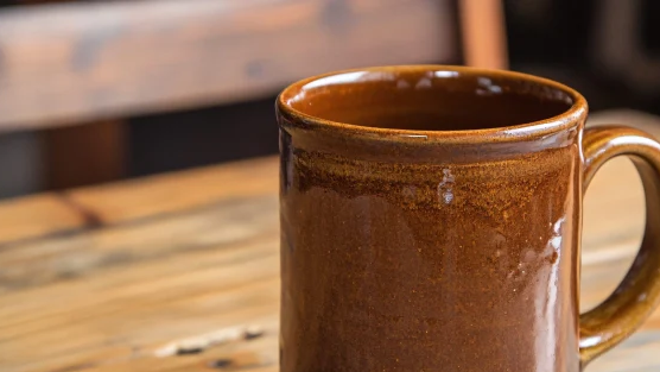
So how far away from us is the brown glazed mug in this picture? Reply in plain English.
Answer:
The brown glazed mug lies at roughly 45.0cm from the camera.
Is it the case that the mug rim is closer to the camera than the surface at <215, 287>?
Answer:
Yes
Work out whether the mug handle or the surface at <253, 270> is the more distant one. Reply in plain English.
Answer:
Of the mug handle and the surface at <253, 270>, the one with the larger depth is the surface at <253, 270>.
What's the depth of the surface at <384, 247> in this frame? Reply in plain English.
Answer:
The surface at <384, 247> sits 45.0cm from the camera.
